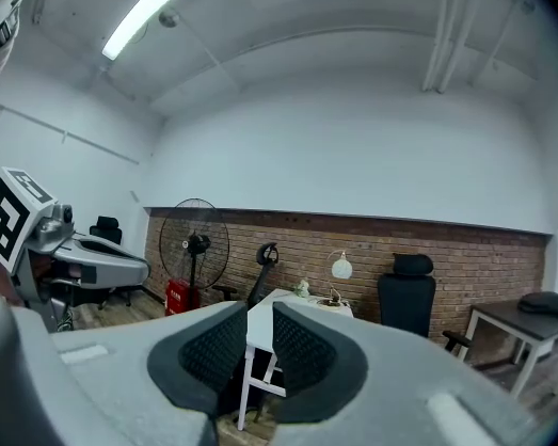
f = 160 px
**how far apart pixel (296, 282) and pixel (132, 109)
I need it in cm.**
approx. 346.6 centimeters

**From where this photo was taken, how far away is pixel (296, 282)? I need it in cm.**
approx. 136.9 centimeters

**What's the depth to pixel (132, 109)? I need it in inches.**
approx. 66.2 inches

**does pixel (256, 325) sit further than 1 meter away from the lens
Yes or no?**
no

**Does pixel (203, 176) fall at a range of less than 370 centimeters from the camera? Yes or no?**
yes

